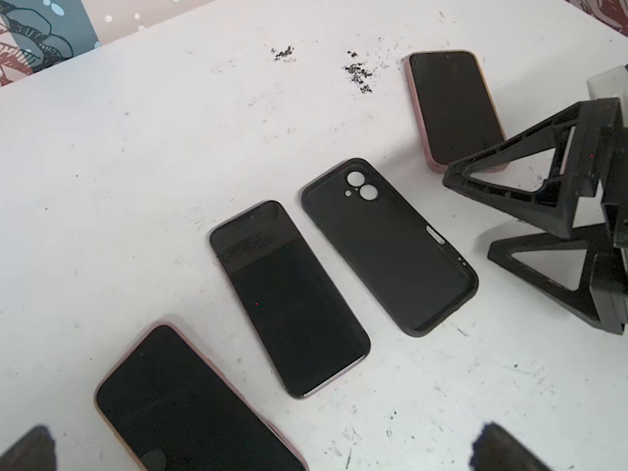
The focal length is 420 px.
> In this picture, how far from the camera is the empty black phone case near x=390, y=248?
I'd estimate 35.1 centimetres.
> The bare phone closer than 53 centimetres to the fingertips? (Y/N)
Y
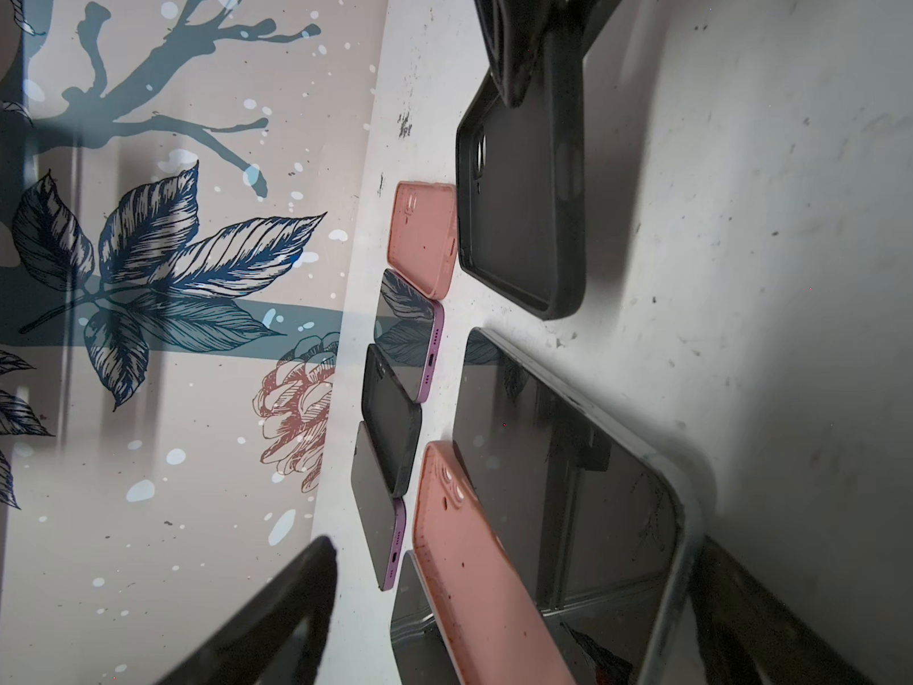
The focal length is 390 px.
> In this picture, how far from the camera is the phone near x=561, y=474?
I'd estimate 13.8 centimetres.
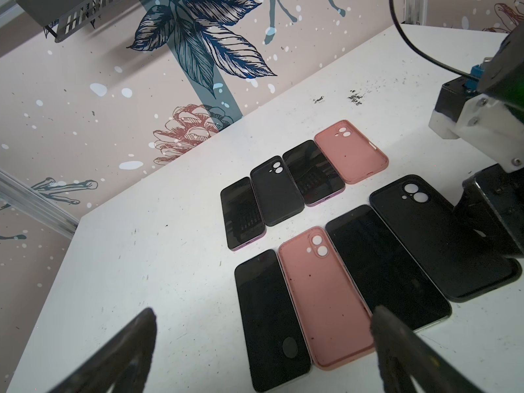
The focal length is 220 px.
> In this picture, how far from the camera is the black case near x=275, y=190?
I'd estimate 41.4 centimetres.
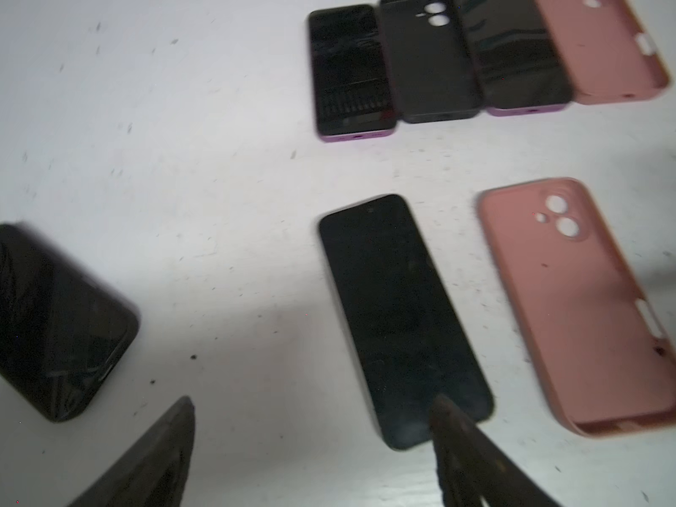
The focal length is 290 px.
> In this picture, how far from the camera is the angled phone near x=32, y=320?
I'd estimate 20.0 centimetres.
